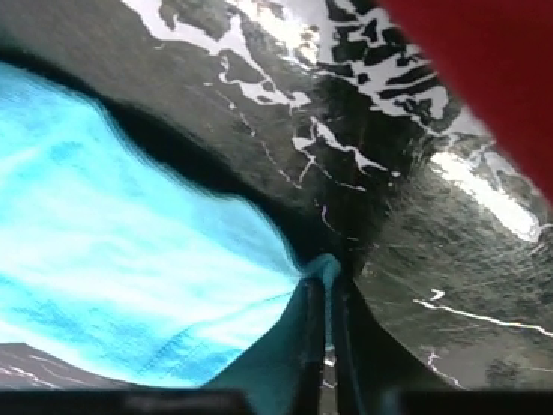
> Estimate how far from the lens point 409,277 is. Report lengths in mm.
139 mm or so.
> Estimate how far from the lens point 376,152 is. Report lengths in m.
0.101 m, roughly.
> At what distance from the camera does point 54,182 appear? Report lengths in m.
The depth is 0.127 m.
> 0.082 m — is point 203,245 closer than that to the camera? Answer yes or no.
no
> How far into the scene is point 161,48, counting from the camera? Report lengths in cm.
9.2 cm or so.
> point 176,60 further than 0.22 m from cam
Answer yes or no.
no
